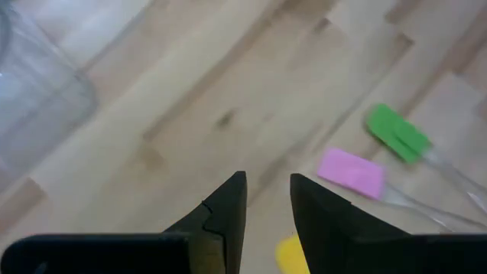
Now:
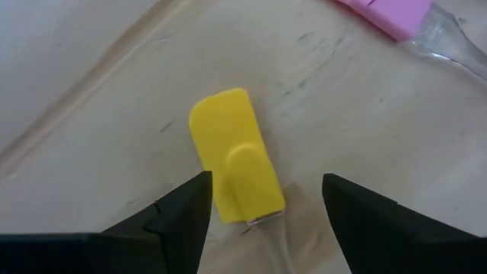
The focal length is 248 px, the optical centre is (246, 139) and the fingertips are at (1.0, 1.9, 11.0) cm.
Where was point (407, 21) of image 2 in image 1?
[372, 191]
